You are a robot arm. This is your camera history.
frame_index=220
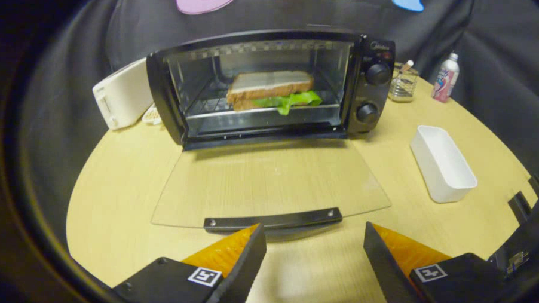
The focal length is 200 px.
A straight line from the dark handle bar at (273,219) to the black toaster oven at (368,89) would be twenty-three centimetres long.
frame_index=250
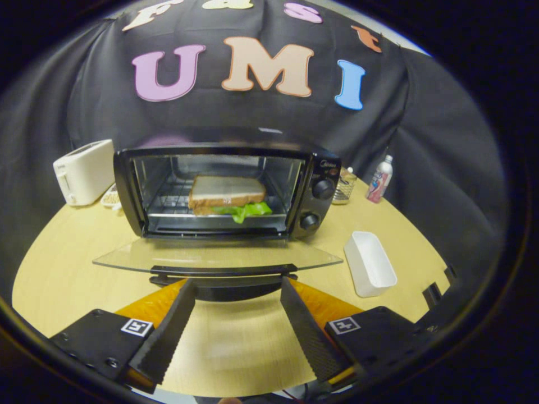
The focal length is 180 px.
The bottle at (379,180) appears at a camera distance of fifty-five centimetres.
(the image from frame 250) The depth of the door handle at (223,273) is sixteen centimetres.
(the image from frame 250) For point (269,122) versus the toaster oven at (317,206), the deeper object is point (269,122).
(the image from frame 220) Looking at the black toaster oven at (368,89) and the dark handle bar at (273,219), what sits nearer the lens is the dark handle bar.
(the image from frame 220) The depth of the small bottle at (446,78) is thirty-six centimetres.
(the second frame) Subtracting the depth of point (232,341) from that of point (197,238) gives twelve centimetres.
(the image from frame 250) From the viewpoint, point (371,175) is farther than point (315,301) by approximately eighty-three centimetres.
